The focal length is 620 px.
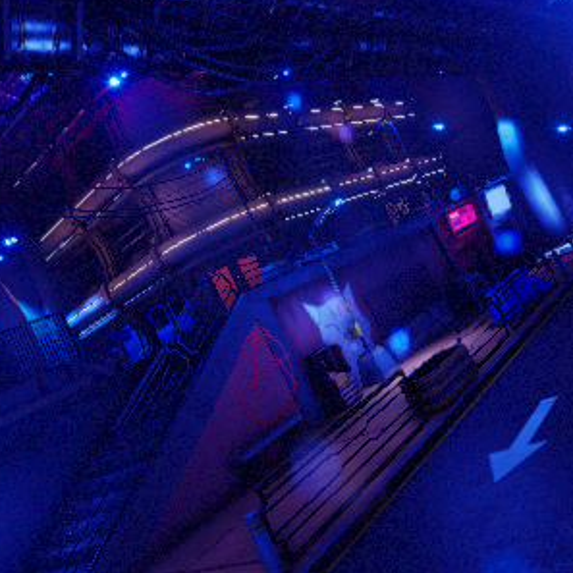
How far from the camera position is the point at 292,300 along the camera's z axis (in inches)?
833

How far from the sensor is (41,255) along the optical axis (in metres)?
36.3

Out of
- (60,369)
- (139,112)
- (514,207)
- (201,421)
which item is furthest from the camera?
(514,207)

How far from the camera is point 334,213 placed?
34153 mm

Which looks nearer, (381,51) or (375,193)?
(381,51)

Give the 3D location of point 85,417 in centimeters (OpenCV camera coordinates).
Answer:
(-651, 412, 2190)

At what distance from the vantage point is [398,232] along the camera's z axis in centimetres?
2653

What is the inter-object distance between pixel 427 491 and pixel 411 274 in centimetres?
1661

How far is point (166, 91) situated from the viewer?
29826mm

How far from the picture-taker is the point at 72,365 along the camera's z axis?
72.9 ft

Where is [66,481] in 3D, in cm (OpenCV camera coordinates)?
(-670, 582, 2089)

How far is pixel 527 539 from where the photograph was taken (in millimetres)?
7652

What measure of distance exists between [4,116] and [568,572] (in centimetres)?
2931

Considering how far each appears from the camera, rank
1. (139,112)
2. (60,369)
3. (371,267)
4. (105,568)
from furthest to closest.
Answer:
(139,112) → (371,267) → (60,369) → (105,568)

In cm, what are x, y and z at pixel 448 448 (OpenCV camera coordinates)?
(316, 301, 1214)

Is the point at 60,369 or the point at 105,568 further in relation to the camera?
the point at 60,369

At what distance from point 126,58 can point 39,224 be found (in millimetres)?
26024

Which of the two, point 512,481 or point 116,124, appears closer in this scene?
point 512,481

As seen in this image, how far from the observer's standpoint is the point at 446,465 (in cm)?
1133

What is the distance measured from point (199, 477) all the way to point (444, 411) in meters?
6.49

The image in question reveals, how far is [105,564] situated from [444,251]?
19823 millimetres

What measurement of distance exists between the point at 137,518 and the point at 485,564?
31.1ft

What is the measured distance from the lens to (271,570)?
32.3ft
